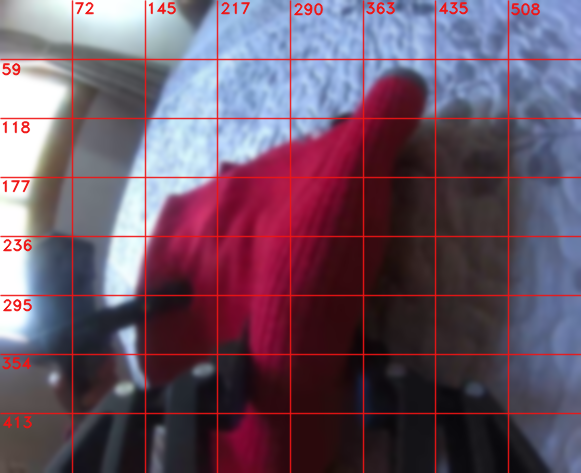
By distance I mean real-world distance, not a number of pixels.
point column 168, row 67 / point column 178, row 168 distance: 1142 mm.
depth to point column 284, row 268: 96 mm.
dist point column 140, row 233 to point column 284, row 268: 492 mm.
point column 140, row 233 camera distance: 484 mm.
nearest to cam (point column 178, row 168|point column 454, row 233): Point column 454, row 233.
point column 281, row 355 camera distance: 89 mm.
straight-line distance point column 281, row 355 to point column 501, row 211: 115 mm.
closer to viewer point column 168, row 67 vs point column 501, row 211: Point column 501, row 211.
